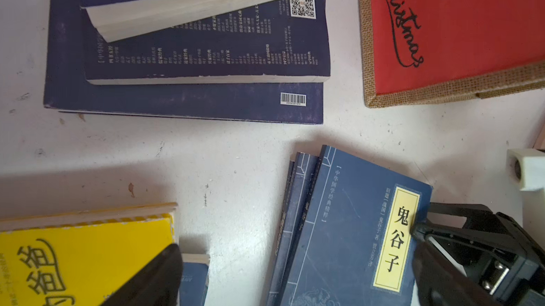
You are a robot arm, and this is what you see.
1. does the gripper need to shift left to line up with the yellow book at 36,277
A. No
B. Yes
B
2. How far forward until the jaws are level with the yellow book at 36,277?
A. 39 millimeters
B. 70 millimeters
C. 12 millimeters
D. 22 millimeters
D
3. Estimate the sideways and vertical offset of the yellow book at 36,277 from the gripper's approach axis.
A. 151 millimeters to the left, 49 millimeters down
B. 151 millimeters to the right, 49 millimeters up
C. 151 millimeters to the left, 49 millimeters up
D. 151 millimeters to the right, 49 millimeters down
A
